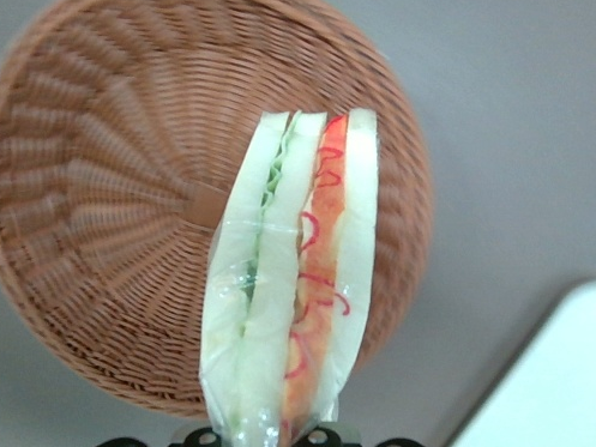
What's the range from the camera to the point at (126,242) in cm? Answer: 34.7 centimetres.
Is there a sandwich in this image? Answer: Yes.
